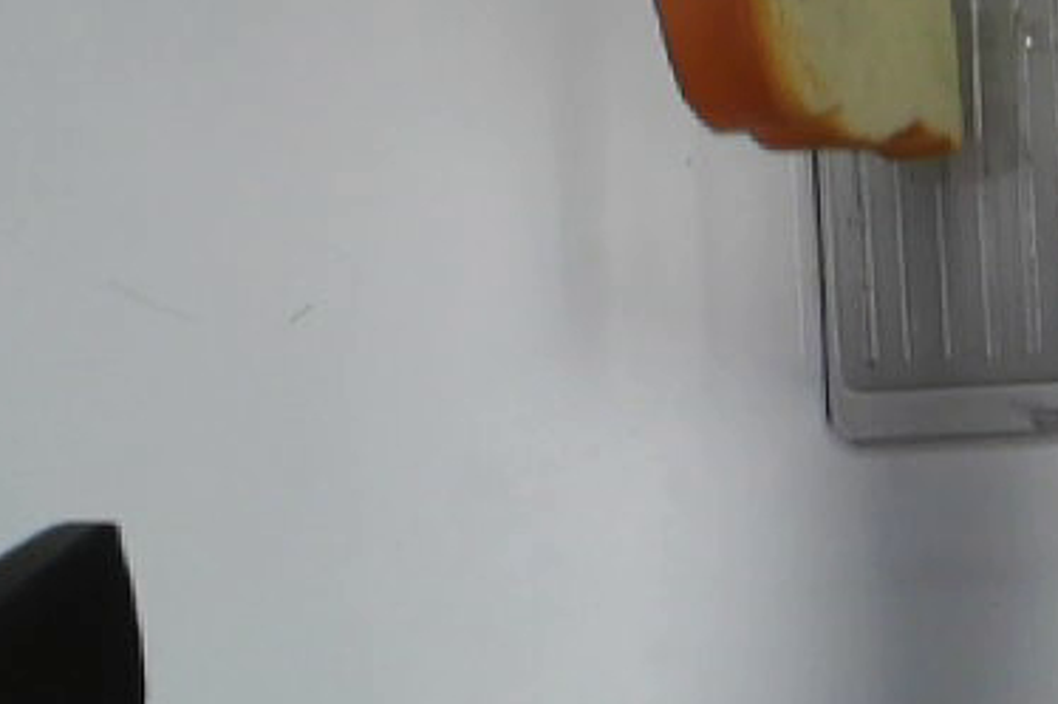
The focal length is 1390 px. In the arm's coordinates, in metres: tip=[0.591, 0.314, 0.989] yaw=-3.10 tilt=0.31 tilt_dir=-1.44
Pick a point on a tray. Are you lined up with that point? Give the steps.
Tray: pixel (963, 329)
Spot straight below the gripper: (689, 311)
Offset right in the picture ≈ 0.074 m
Offset up in the picture ≈ -0.003 m
Picture right, in the arm's axes = (cos(yaw), sin(yaw)) = (cos(-3.10), sin(-3.10)) = (-0.999, -0.042)
Picture up, in the arm's axes = (-sin(yaw), cos(yaw)) = (0.042, -0.999)
Move = offset right × picture right + offset up × picture up = 0.074 × (-0.999, -0.042) + (-0.003) × (0.042, -0.999) = (-0.074, 0.000) m
Target = tip + move = (0.591, 0.314) + (-0.074, 0.000) = (0.517, 0.314) m
Distance to move = √((-0.074)² + 0.000²) = 0.074 m
Lined up (within 0.02 m)? 0.074 ≥ 0.02, so no
